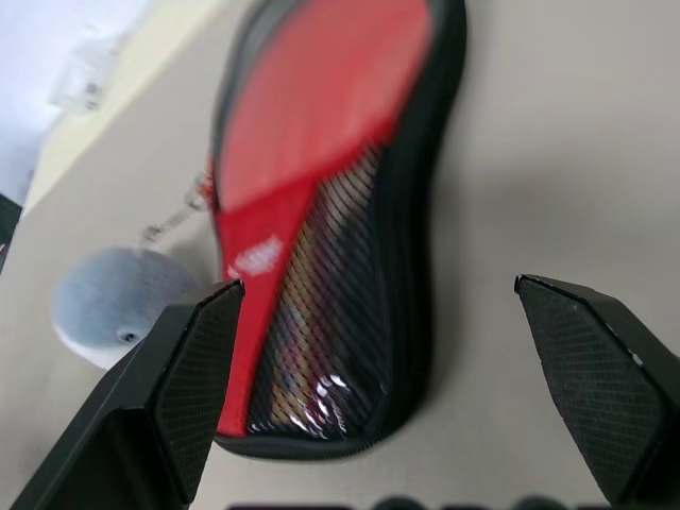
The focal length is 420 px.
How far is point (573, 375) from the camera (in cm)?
8.1
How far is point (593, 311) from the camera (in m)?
0.076
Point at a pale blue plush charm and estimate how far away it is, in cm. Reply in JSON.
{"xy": [112, 298], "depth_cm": 22.2}
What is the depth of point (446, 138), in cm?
17.0
